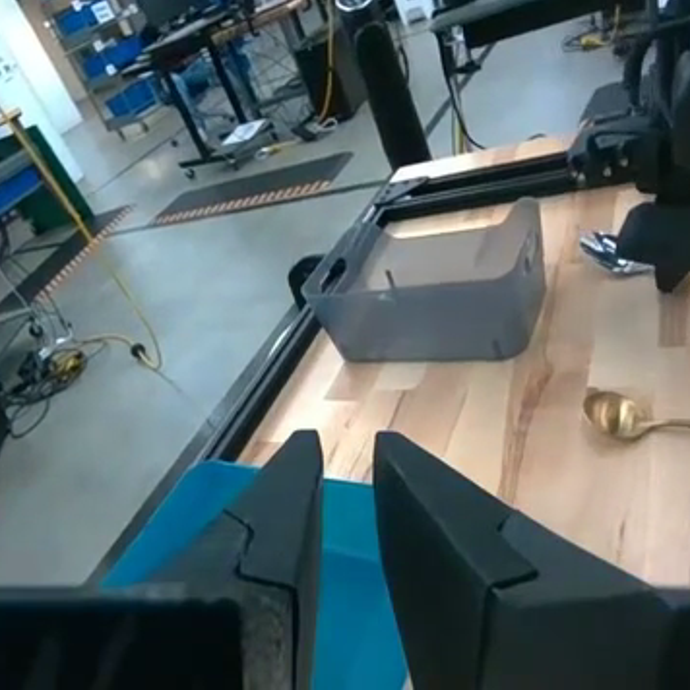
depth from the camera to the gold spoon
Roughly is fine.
41 centimeters

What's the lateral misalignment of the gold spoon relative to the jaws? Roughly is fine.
right 21 centimeters

